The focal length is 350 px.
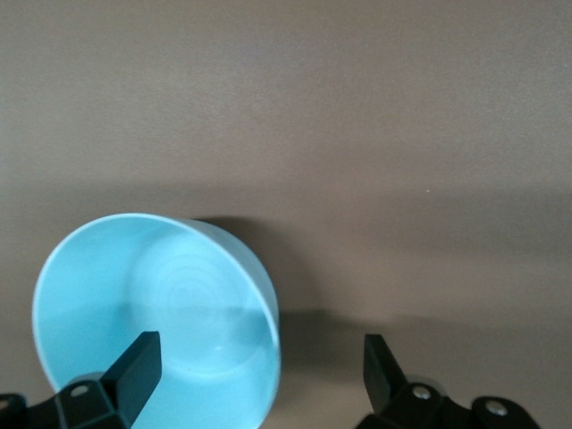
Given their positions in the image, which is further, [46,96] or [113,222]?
[46,96]

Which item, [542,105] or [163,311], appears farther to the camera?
[163,311]

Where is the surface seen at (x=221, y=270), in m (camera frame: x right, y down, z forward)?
(-0.035, 0.028, 0.181)

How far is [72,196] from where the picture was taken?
0.196m

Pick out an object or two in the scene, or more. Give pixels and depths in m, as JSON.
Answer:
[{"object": "blue bowl", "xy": [160, 304], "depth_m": 0.194}]

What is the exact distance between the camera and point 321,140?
0.163 meters

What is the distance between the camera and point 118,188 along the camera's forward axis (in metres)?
0.189

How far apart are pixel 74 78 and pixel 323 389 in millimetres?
212

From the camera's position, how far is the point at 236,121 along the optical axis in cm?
17.0

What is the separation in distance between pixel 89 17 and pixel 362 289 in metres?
0.196

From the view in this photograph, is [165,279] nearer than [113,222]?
No

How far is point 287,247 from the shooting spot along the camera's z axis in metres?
0.174

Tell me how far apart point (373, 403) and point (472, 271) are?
7.5 centimetres

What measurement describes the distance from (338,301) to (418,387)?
7.0 centimetres

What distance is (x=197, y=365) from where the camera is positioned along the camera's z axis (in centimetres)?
19.5

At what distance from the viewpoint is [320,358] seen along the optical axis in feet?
0.592

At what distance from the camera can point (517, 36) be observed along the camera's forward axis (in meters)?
0.141

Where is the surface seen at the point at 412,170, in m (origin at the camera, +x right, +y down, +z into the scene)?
(0.057, -0.021, 0.157)
